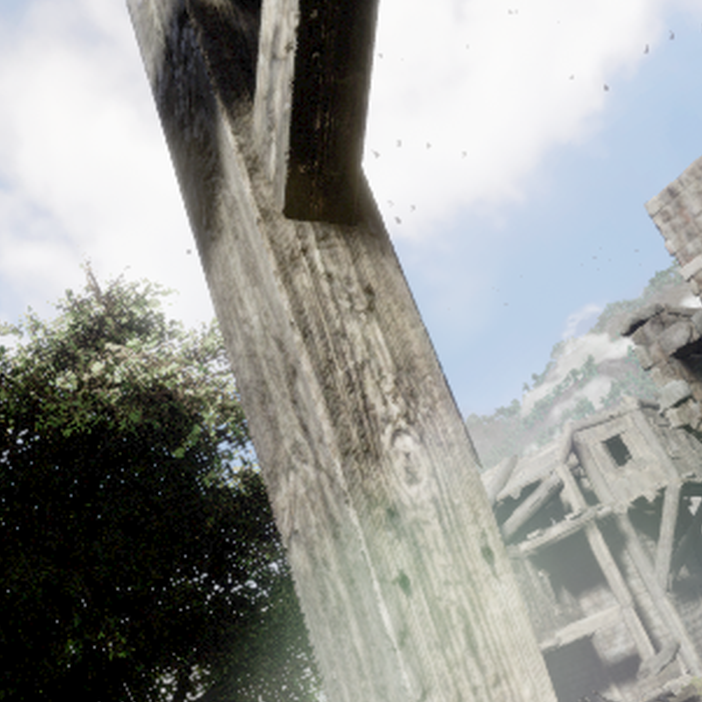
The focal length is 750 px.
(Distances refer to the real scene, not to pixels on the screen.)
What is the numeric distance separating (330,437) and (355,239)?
45 cm

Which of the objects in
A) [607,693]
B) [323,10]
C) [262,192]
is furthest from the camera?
[607,693]

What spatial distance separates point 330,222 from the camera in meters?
1.48

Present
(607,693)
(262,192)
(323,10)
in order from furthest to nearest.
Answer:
1. (607,693)
2. (262,192)
3. (323,10)

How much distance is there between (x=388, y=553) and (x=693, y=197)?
19.6 metres

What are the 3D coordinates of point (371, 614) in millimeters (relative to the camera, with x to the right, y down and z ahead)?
(36, 395, 1107)

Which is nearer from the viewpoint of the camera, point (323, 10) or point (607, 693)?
point (323, 10)

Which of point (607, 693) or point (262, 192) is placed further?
point (607, 693)

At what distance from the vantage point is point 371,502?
1176 millimetres

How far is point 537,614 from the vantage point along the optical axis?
2081cm

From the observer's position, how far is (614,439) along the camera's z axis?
83.5 feet

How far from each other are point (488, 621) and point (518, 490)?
21773 mm

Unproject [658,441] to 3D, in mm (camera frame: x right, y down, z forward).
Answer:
(9568, 2835, 21923)

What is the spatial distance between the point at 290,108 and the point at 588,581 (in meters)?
23.9

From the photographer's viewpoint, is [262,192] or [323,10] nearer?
[323,10]

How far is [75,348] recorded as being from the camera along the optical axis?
12073 millimetres

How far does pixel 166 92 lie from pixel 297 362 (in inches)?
33.4

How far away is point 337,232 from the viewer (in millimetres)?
1472

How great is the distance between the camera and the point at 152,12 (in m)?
1.86

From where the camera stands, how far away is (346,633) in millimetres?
1188

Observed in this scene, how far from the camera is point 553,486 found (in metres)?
21.5

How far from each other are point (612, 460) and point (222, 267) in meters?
23.4

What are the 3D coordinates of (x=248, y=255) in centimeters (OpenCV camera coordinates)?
(-18, -18, 144)
